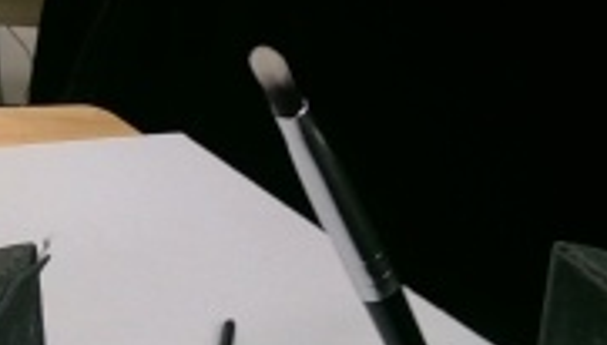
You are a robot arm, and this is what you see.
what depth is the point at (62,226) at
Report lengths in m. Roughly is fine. 0.43 meters
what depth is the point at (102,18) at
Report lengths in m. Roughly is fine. 1.45 meters
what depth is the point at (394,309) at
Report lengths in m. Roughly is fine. 0.13 meters
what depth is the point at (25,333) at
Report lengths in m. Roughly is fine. 0.09 meters
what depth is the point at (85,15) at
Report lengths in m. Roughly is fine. 1.48 meters
